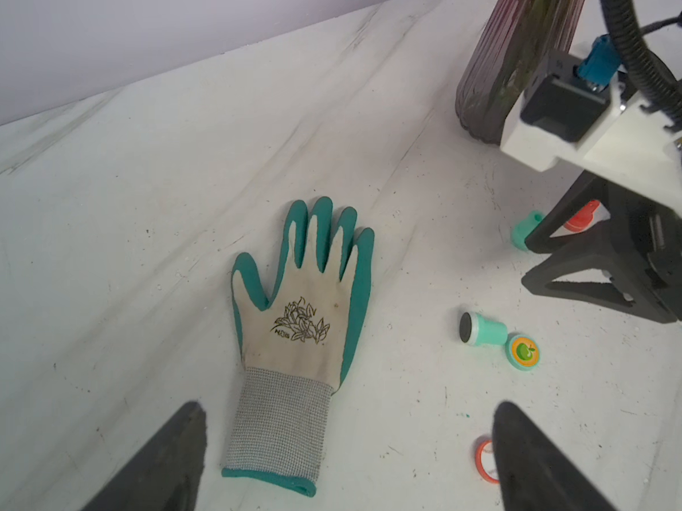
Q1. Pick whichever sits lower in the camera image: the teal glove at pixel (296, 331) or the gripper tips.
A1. The gripper tips.

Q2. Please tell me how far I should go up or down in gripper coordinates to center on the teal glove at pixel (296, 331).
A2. 0.151 m down.

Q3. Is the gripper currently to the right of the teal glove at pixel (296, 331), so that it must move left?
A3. Yep.

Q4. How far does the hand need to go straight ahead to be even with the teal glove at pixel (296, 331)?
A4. 0.188 m.

